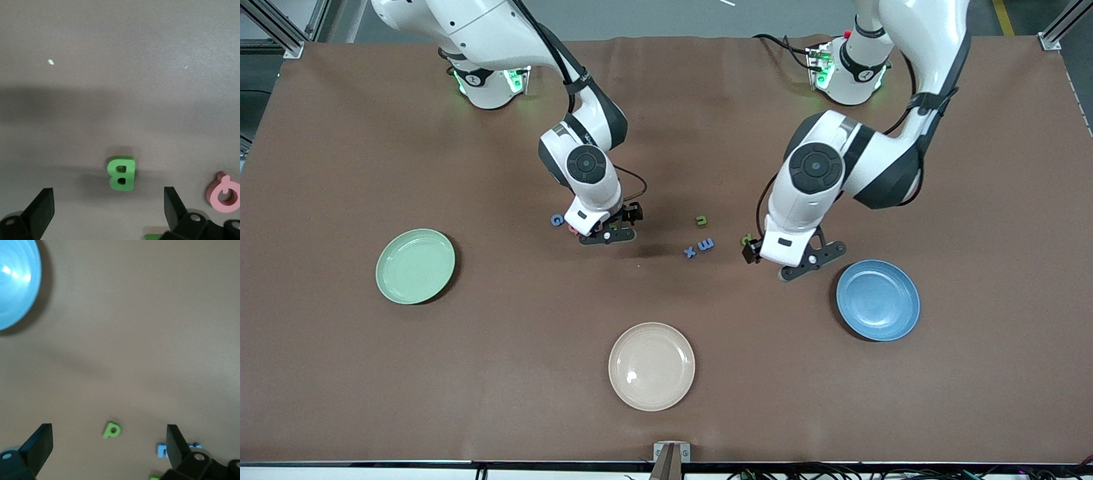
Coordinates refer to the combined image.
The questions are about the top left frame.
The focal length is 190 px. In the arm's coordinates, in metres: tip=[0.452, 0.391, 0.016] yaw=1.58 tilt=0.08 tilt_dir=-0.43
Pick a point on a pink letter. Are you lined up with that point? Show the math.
Pink letter: pixel (225, 192)
Going straight down, the gripper lands at: (110, 183)
Error right in the picture ≈ 0.107 m
Error up in the picture ≈ -0.011 m
Picture right, in the arm's axes = (cos(yaw), sin(yaw)) = (cos(1.58), sin(1.58)) = (-0.009, 1.000)
Picture up, in the arm's axes = (-sin(yaw), cos(yaw)) = (-1.000, -0.009)
Move = error right × picture right + error up × picture up = 0.107 × (-0.009, 1.000) + (-0.011) × (-1.000, -0.009) = (0.010, 0.107) m
New position = tip + move = (0.452, 0.391) + (0.010, 0.107) = (0.462, 0.498) m
Distance to move = √(0.010² + 0.107²) = 0.107 m
Lined up (within 0.02 m)? 0.107 ≥ 0.02, so no
